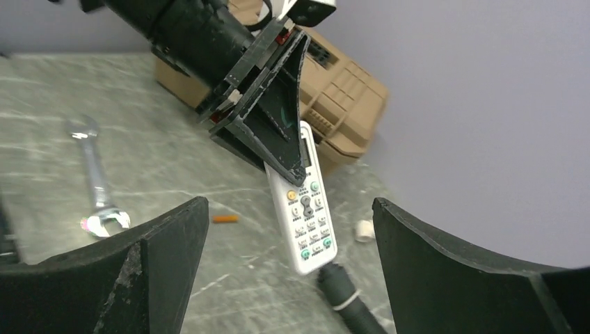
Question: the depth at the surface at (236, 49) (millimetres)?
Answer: 217 mm

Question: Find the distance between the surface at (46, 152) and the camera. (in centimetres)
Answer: 45.4 cm

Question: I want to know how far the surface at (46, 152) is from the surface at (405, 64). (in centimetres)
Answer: 70.1 cm

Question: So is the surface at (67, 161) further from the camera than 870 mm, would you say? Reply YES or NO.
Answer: NO

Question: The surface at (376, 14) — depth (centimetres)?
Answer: 70.3 cm

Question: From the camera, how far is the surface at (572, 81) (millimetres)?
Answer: 505 mm

